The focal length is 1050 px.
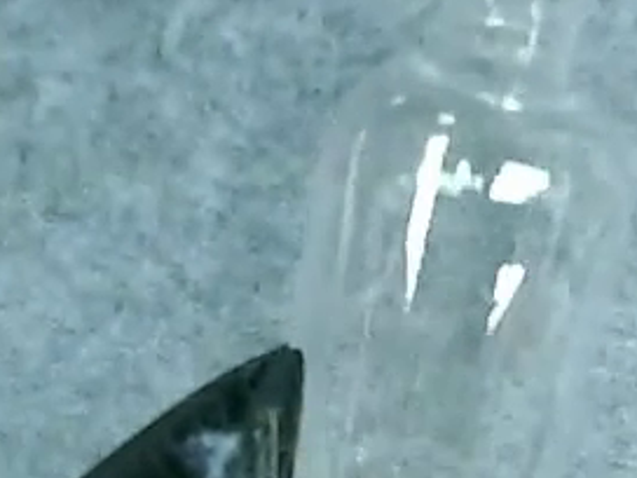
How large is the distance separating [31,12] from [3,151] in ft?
0.073

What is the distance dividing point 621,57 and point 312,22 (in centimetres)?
4.5

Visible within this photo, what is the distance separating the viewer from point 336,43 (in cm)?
15.1

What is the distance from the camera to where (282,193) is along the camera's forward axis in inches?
6.34

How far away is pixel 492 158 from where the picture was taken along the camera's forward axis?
0.155 m

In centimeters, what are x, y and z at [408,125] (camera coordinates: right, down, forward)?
(1.3, -1.7, 15.5)

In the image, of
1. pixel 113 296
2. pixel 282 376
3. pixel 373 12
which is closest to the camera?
pixel 282 376

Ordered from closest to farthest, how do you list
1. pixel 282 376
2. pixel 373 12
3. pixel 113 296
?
pixel 282 376 < pixel 373 12 < pixel 113 296

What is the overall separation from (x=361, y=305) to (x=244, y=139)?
0.033 metres

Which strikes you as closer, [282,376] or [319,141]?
[282,376]

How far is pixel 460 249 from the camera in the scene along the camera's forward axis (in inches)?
6.38

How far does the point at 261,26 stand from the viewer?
0.151 m

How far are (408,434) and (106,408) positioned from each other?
50 millimetres

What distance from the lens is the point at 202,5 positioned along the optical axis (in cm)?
15.0

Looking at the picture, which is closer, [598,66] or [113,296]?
[598,66]

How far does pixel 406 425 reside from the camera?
17.7 centimetres

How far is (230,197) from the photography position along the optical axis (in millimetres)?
162

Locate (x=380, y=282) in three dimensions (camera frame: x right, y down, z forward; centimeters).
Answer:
(1.0, 0.7, 16.6)

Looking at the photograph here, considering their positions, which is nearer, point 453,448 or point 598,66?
point 598,66

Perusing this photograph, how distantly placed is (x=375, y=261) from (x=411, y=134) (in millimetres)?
22

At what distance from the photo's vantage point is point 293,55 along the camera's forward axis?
0.498 ft

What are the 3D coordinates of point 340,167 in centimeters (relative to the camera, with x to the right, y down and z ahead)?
(0.3, -1.1, 15.8)

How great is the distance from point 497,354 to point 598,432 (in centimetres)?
2.2
